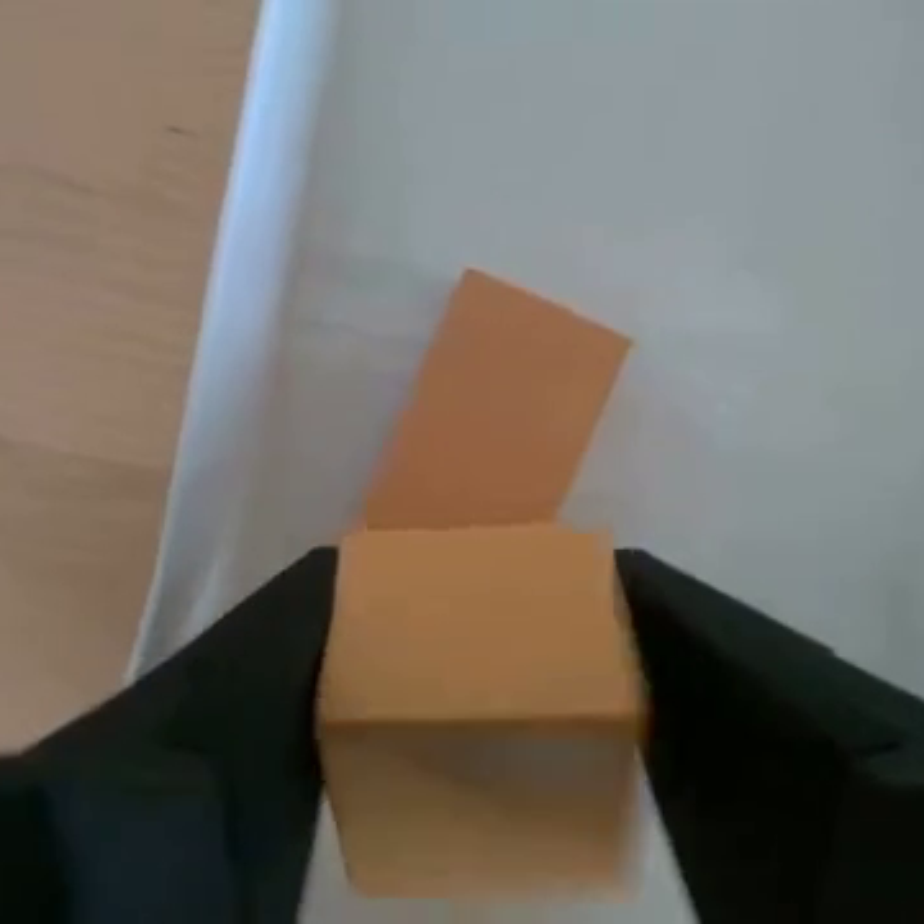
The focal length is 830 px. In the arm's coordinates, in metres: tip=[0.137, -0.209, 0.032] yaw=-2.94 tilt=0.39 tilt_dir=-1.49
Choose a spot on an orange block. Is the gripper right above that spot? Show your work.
Orange block: at (483, 673)
Spot straight below the gripper: (483, 601)
Offset right in the picture ≈ -0.005 m
Offset up in the picture ≈ -0.002 m
Picture right, in the arm's axes = (cos(yaw), sin(yaw)) = (cos(-2.94), sin(-2.94)) = (-0.980, -0.200)
Picture up, in the arm's axes = (-sin(yaw), cos(yaw)) = (0.200, -0.980)
Move = offset right × picture right + offset up × picture up = -0.005 × (-0.980, -0.200) + (-0.002) × (0.200, -0.980) = (0.004, 0.003) m
Target = tip + move = (0.137, -0.209) + (0.004, 0.003) = (0.141, -0.206) m
Length of the move = √(0.004² + 0.003²) = 0.005 m
Lined up (within 0.02 m)? 0.005 < 0.02, so yes
